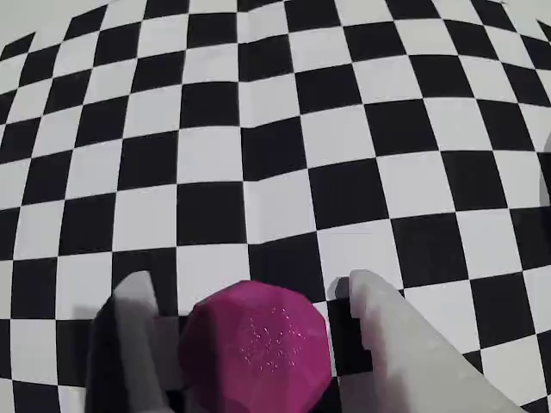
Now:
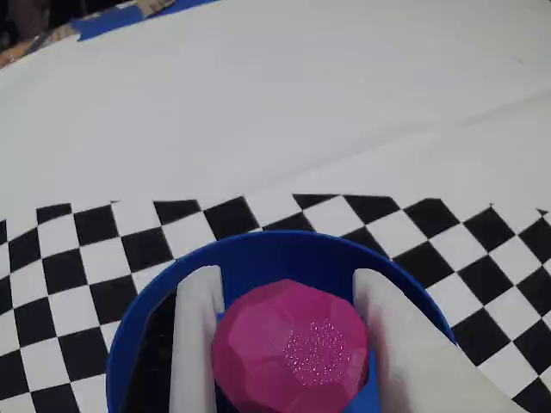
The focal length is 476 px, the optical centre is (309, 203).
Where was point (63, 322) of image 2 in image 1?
[479, 86]
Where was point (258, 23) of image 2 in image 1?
out of view
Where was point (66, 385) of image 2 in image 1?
[487, 152]
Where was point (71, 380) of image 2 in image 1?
[492, 148]
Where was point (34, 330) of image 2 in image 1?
[441, 84]
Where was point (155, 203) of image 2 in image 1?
[539, 21]
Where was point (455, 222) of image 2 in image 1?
out of view
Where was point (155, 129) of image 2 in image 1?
out of view
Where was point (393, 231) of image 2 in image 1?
out of view
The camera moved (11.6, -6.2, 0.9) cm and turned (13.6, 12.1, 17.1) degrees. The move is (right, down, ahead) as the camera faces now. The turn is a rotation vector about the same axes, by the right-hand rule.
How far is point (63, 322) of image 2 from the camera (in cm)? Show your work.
Match in image 1: (479, 86)
Lens distortion: too large to triangulate
Estimated depth ≈ 15.9 cm
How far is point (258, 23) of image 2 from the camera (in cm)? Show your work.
Match in image 1: out of view, so can't triangulate
Estimated depth ≈ 33.1 cm
